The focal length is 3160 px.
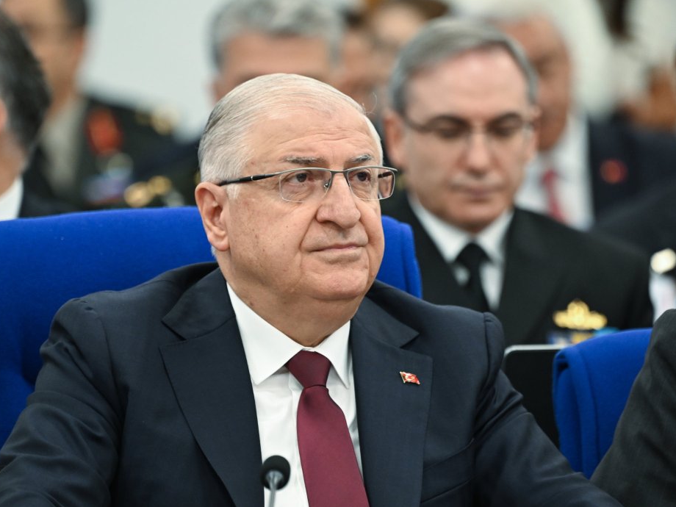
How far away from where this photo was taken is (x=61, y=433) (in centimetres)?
470

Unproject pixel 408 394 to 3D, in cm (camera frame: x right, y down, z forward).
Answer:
(11, 23, 514)

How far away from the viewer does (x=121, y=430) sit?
492 cm

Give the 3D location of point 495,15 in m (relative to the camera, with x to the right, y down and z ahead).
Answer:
(0.58, -0.88, 11.67)

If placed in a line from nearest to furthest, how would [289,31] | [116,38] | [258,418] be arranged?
[258,418] → [289,31] → [116,38]

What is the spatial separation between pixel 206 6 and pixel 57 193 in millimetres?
1616

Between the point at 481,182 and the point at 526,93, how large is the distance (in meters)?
0.38

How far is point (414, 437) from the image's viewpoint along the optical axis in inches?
199

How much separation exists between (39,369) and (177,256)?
0.40 m

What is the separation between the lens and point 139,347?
4995mm

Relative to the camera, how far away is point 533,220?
856 centimetres

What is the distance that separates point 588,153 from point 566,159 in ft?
0.34

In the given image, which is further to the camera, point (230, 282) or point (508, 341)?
point (508, 341)

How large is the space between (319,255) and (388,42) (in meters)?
7.52

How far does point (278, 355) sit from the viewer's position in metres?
5.13

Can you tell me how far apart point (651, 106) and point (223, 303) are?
9510mm

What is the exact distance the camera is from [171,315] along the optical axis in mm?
5098

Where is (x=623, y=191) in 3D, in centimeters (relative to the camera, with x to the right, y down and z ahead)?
(105, -23, 1167)

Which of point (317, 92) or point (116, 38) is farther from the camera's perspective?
point (116, 38)

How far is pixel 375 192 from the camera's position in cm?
526

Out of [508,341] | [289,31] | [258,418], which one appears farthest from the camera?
[289,31]

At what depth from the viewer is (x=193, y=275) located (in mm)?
5384

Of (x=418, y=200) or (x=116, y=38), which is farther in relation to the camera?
(x=116, y=38)
